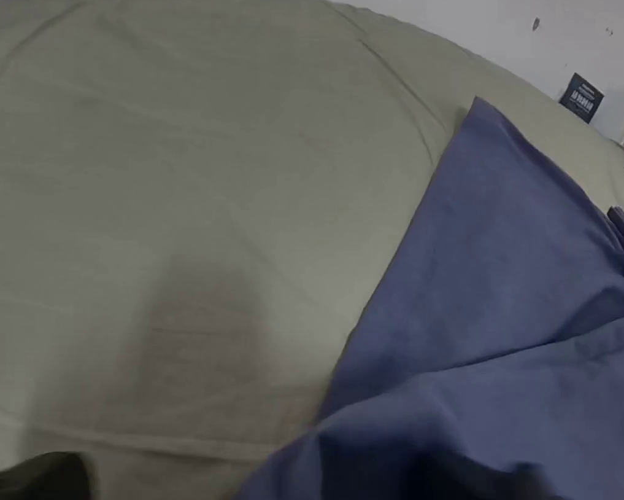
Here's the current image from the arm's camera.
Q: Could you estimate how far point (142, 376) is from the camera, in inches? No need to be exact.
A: 4 in.
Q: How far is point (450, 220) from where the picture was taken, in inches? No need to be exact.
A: 9 in.
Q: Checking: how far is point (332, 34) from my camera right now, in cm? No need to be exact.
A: 45 cm.
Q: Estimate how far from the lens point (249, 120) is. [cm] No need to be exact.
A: 23 cm.
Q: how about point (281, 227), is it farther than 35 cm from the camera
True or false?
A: False.
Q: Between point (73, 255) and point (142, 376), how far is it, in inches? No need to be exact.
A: 3 in.
